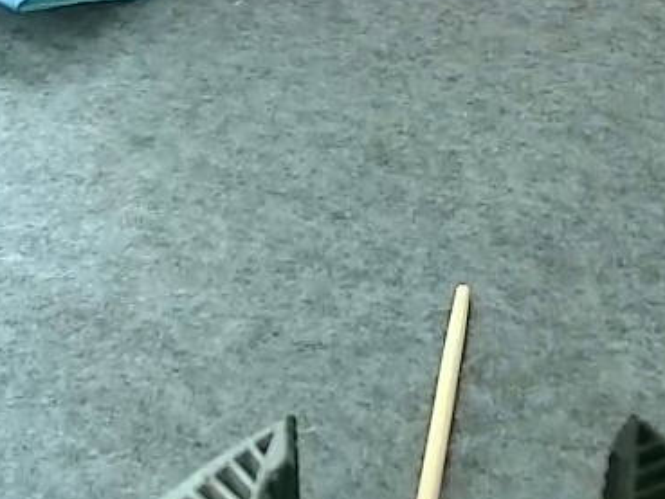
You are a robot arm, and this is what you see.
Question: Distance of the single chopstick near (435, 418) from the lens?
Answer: Roughly 226 millimetres.

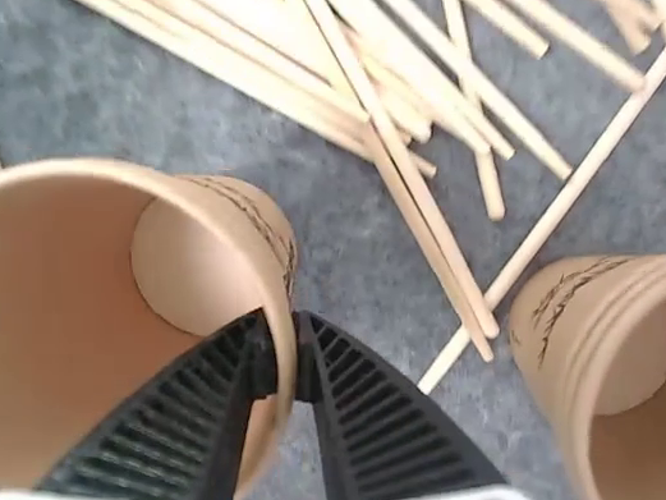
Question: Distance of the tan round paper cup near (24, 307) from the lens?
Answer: Roughly 155 millimetres.

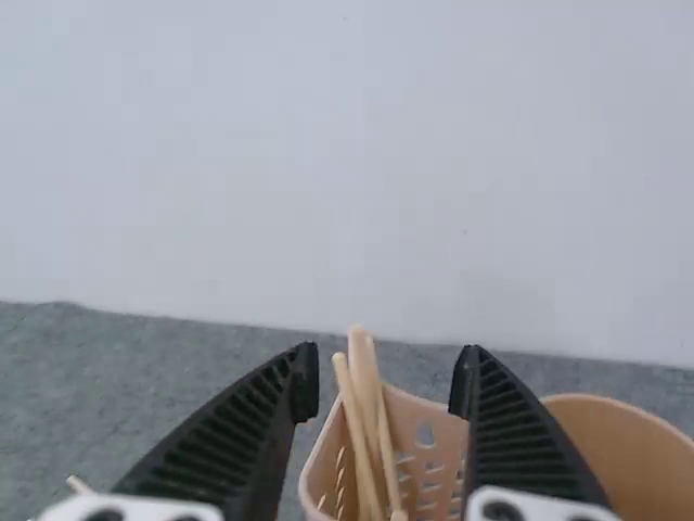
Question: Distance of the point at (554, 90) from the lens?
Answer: Roughly 365 millimetres.

